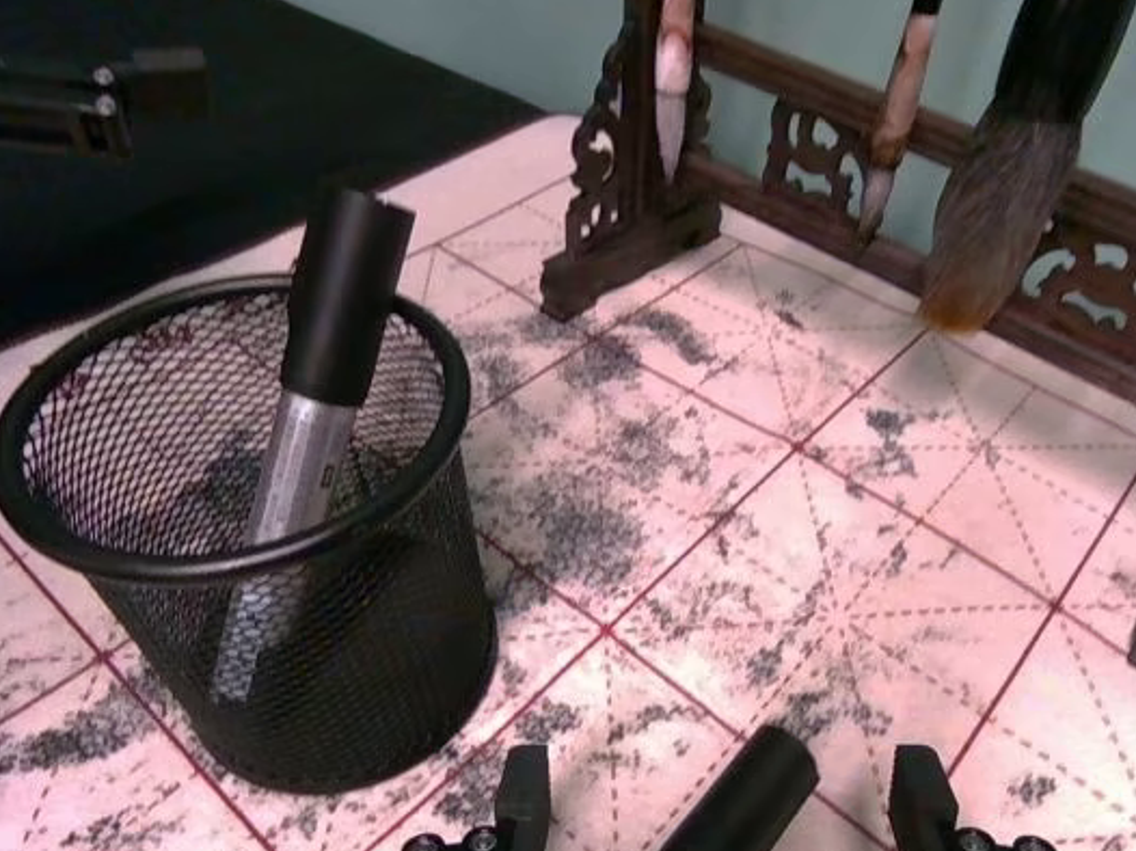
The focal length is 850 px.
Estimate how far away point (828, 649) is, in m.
0.255
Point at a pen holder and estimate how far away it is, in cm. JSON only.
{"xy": [150, 599], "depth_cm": 15.8}
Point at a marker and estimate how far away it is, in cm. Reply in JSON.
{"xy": [718, 830], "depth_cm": 20.2}
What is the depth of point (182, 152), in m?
0.424
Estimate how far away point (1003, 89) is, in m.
0.219
